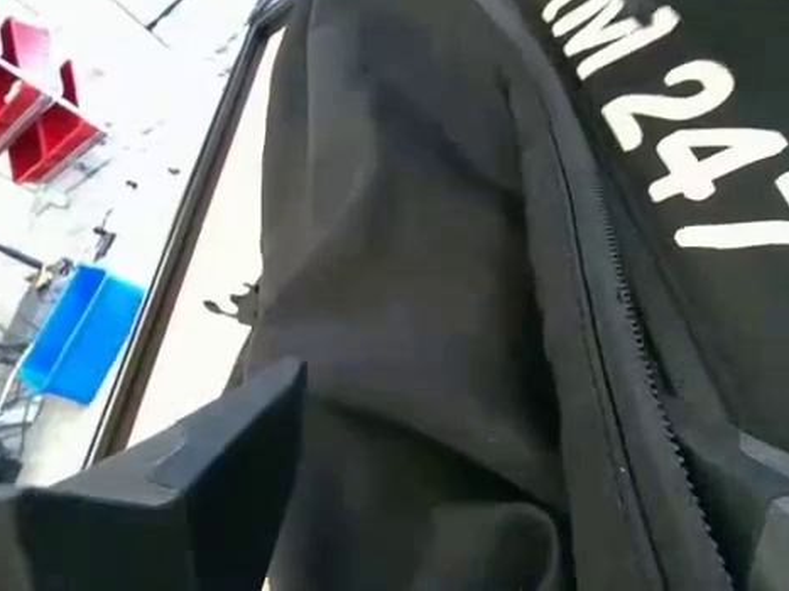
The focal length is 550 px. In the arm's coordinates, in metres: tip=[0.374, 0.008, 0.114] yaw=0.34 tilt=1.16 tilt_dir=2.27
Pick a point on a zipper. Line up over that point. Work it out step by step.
Zipper: pixel (654, 515)
Spot straight below the gripper: (507, 431)
Gap right in the image ≈ 0.032 m
Gap up in the image ≈ -0.030 m
Image right, in the arm's axes = (cos(yaw), sin(yaw)) = (cos(0.34), sin(0.34)) = (0.943, 0.333)
Image up, in the arm's axes = (-sin(yaw), cos(yaw)) = (-0.333, 0.943)
Move = gap right × image right + gap up × image up = 0.032 × (0.943, 0.333) + (-0.030) × (-0.333, 0.943) = (0.040, -0.018) m
Target = tip + move = (0.374, 0.008) + (0.040, -0.018) = (0.414, -0.010) m
Length of the move = √(0.040² + (-0.018)²) = 0.044 m
Lined up before moving (within 0.02 m)? 0.044 ≥ 0.02, so no
